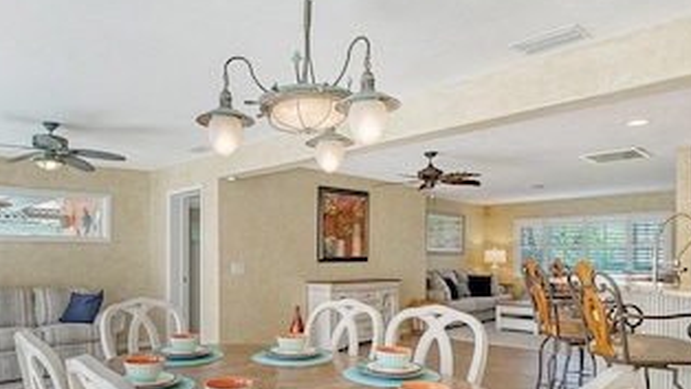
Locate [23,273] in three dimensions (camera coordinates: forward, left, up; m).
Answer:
(5.35, 3.66, -0.90)

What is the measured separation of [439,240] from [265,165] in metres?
5.89

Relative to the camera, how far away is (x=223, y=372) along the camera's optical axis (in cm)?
194

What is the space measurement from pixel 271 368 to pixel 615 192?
8831mm

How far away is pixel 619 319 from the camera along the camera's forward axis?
269 cm

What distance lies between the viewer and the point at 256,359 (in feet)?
7.09

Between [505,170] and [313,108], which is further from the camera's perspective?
[505,170]

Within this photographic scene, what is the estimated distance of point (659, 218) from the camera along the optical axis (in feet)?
30.6

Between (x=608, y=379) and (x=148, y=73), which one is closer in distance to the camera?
(x=608, y=379)

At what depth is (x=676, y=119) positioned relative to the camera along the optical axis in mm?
4496

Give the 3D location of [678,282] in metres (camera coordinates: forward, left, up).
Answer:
(5.01, -3.05, -0.86)

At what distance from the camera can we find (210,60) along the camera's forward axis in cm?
293

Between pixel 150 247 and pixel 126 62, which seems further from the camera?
pixel 150 247

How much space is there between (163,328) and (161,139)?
2470mm

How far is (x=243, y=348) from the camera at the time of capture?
8.09 feet

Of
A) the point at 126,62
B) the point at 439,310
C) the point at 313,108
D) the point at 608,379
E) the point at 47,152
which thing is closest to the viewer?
the point at 608,379

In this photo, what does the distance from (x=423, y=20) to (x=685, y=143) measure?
4.06m

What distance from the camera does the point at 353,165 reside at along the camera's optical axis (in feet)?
20.6

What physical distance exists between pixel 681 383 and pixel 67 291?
18.3ft

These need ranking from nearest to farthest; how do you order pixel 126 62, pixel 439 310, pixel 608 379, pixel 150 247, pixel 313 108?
pixel 608 379 < pixel 313 108 < pixel 439 310 < pixel 126 62 < pixel 150 247

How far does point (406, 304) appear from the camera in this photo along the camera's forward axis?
766cm

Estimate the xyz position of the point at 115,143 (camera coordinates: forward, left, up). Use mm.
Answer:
(4935, 2297, 476)

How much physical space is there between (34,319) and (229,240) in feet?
7.30
